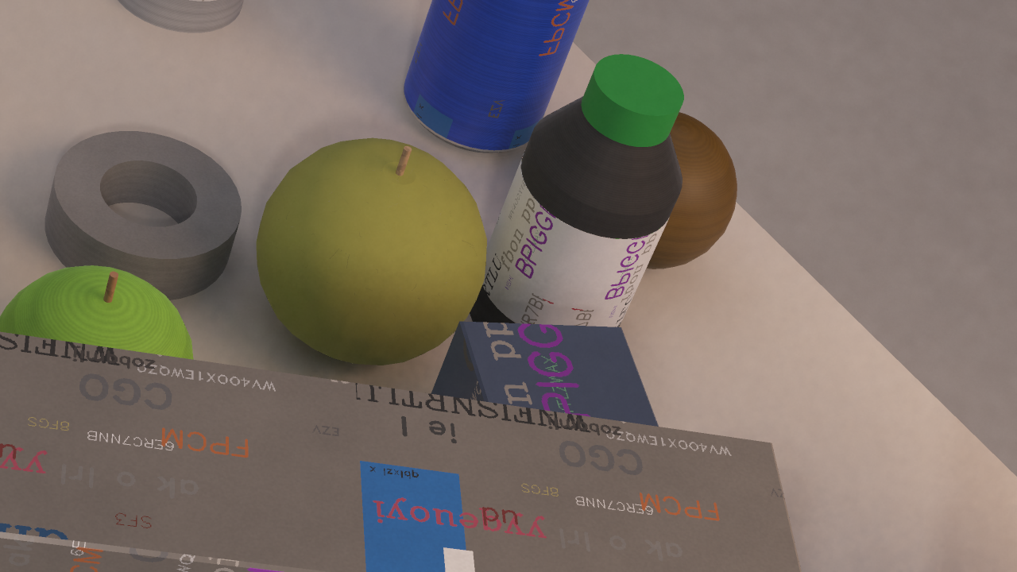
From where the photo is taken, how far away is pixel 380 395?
1.581ft

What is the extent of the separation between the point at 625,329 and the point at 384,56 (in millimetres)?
154

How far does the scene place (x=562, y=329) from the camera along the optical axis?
0.693 meters

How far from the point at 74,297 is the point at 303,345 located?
0.110 meters

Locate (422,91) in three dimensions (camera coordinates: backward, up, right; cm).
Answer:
(-84.6, 7.1, -3.1)

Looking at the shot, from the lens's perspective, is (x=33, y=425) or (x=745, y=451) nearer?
(x=33, y=425)

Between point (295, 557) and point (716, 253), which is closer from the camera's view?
point (295, 557)

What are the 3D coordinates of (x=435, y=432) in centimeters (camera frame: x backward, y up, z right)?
(-47.9, -3.0, -1.5)

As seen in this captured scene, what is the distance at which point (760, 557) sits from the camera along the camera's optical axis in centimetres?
48.0

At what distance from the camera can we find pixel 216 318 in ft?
2.468

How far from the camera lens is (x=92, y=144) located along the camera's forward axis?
0.767m

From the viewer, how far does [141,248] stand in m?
0.738

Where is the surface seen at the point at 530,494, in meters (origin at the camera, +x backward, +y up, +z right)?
(-0.474, -0.043, 0.004)

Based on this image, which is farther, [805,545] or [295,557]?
[805,545]

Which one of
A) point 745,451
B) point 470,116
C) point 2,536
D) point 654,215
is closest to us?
point 2,536

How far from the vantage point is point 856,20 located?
2.200 m

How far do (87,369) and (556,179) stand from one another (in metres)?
0.294

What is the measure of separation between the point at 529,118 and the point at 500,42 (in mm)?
41

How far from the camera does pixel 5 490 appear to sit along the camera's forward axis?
1.425 feet

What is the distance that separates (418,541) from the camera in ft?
1.495

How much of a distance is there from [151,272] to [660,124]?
0.169 m

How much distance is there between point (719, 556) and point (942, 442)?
0.354m

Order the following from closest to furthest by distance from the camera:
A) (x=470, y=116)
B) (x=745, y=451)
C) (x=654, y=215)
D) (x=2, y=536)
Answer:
(x=2, y=536), (x=745, y=451), (x=654, y=215), (x=470, y=116)
